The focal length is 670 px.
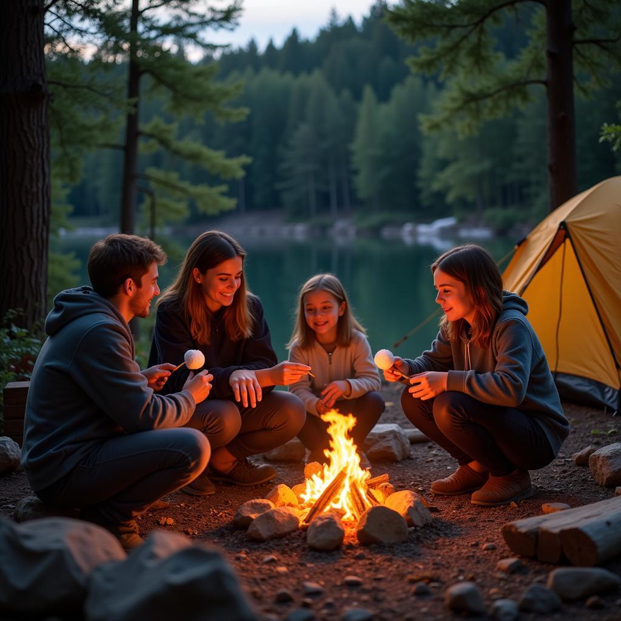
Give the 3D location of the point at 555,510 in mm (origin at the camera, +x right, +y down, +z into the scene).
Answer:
(1182, 963, 3225)

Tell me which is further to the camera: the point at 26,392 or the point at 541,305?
the point at 541,305

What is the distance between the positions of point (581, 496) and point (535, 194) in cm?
3396

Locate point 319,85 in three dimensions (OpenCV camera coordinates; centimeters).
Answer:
(71, -1694, 5044)

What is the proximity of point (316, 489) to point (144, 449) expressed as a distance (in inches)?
45.4

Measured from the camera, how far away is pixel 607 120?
2881 cm

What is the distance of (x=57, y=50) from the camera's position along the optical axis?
25.5ft

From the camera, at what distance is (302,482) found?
4191 mm

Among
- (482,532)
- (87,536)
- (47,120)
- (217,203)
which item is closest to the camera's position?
(87,536)

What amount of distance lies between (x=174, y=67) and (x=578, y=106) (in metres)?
26.0

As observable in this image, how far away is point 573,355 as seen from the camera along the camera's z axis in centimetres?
583

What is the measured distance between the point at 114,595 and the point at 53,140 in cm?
787

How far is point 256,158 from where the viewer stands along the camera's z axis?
178 feet

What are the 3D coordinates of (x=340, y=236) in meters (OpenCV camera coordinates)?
(1.90, -4.67, 42.44)

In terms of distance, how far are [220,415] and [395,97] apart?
46.3 m

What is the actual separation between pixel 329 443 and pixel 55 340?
193 centimetres

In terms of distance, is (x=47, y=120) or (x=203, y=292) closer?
(x=203, y=292)

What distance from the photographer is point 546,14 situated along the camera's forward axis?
7.59 m

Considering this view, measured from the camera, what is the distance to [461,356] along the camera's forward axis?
12.5 ft

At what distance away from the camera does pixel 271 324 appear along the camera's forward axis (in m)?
13.6

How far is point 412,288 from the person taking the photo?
18.3m

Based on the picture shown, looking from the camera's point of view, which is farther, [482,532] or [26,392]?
[26,392]

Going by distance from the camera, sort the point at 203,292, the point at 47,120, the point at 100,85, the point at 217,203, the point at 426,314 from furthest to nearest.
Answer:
the point at 426,314 → the point at 217,203 → the point at 100,85 → the point at 47,120 → the point at 203,292
